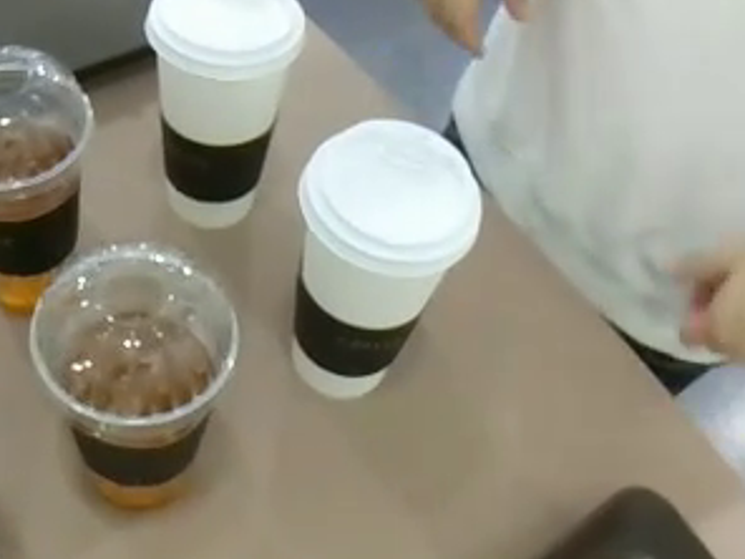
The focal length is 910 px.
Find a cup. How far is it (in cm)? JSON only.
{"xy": [227, 26], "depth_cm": 47.8}
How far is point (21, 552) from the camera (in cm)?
49.3
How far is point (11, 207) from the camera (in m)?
0.454
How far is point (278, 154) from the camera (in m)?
0.654
